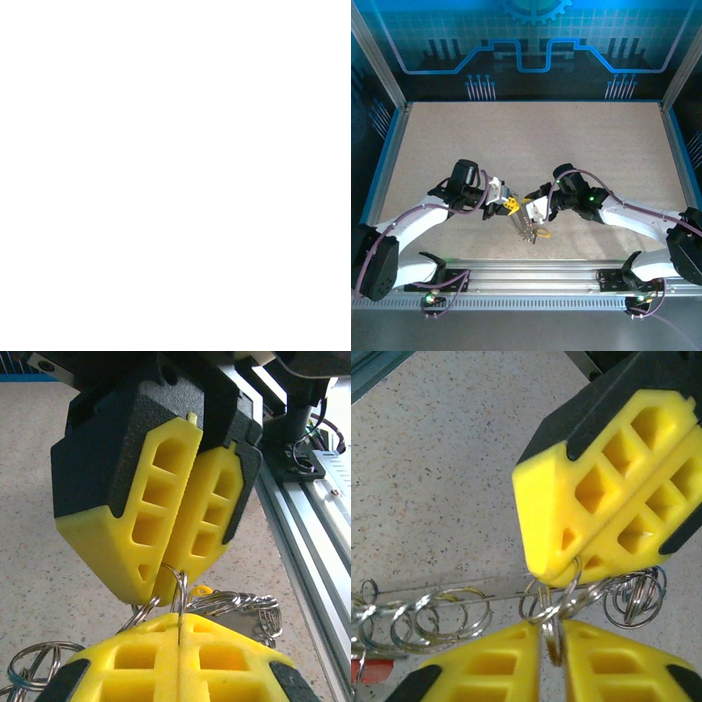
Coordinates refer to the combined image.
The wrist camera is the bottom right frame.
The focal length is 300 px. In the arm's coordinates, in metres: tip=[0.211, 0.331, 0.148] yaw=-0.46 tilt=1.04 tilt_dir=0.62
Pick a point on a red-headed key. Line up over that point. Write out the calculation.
Red-headed key: pixel (355, 668)
Spot straight below the gripper: (425, 642)
Gap right in the image ≈ -0.036 m
Gap up in the image ≈ -0.013 m
Image right, in the arm's axes = (cos(yaw), sin(yaw)) = (cos(-0.46), sin(-0.46)) = (0.896, -0.444)
Image up, in the arm's axes = (-sin(yaw), cos(yaw)) = (0.444, 0.896)
Move = gap right * image right + gap up * image up = -0.036 * (0.896, -0.444) + (-0.013) * (0.444, 0.896) = (-0.038, 0.004) m
Goal = tip + move = (0.211, 0.331) + (-0.038, 0.004) = (0.173, 0.335) m
Distance to move = sqrt((-0.038)^2 + 0.004^2) = 0.038 m
Lined up already (within 0.02 m)? 0.038 >= 0.02, so no
